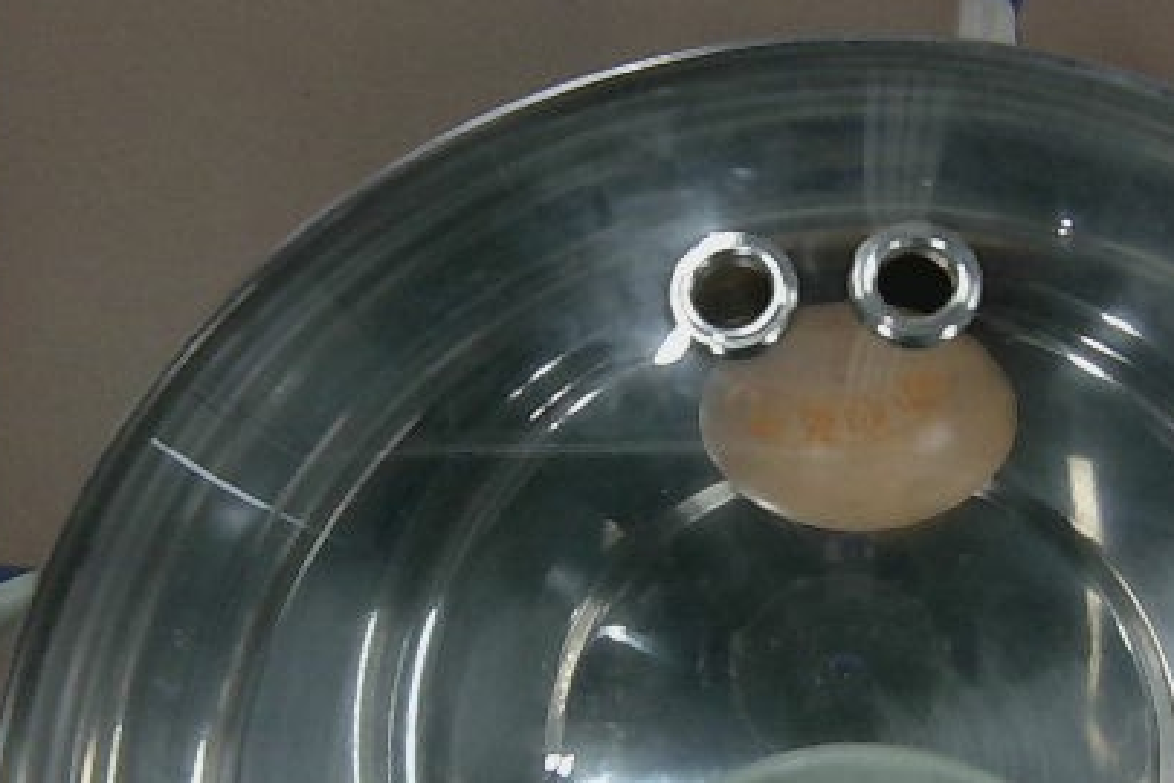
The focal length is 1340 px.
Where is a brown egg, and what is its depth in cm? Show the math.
Location: (856, 433)
Endpoints: (709, 382), (1000, 461)
Apparent span = sqrt((1000 - 709)**2 + (461 - 382)**2) = 302 px
Actual span ~ 5.8 cm
Depth = focal length * actual span / apparent span = 1340 * 5.8 / 302 = 25.7 cm
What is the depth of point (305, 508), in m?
0.205
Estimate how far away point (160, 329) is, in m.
0.321
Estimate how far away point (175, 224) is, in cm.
31.9
